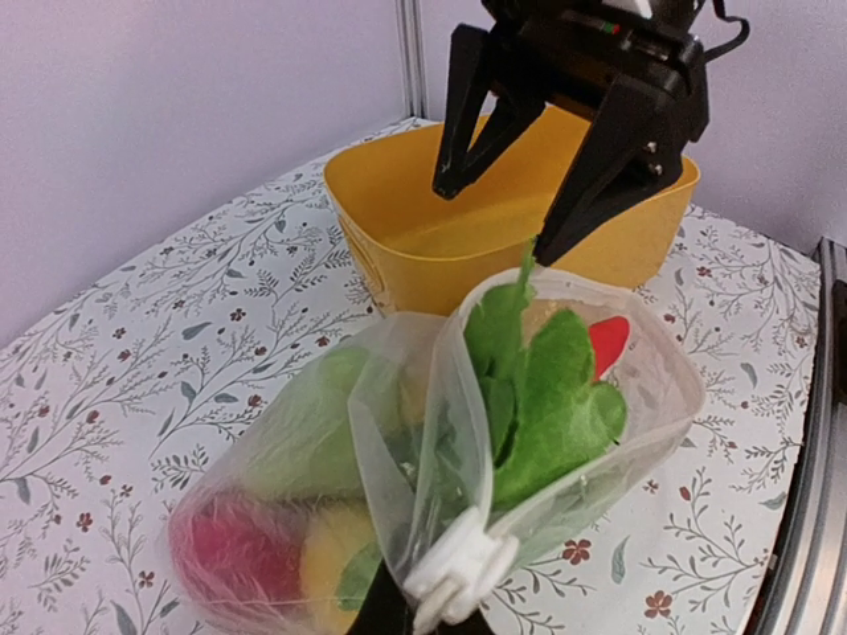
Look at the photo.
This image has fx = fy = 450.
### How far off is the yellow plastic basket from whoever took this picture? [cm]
approx. 45.6 cm

